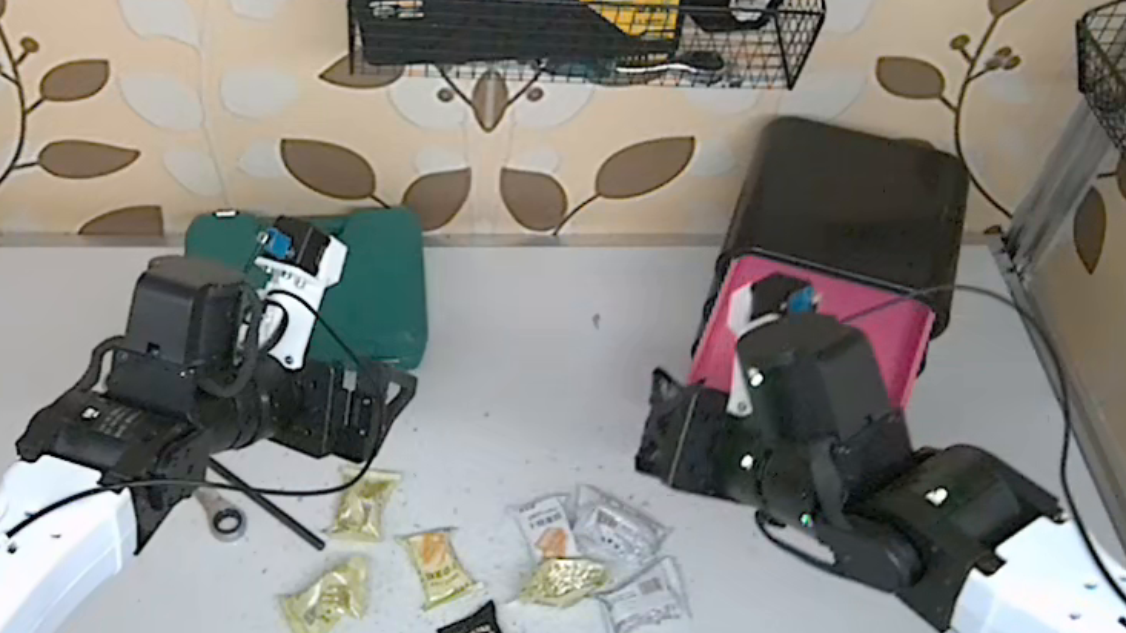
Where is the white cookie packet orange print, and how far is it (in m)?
(547, 521), 0.993 m
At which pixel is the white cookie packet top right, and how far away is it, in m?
(607, 529), 0.982 m
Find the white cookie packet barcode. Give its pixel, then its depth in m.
(659, 593), 0.950 m
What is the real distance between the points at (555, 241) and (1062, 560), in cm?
79.0
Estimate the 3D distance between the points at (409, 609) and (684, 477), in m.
0.338
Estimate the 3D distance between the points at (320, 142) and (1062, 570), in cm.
82.8
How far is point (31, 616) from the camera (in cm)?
51.1
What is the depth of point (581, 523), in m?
0.983
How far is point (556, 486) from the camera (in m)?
1.030
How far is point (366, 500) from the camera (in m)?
0.997
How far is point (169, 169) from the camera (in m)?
1.193
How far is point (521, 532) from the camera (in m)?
0.994
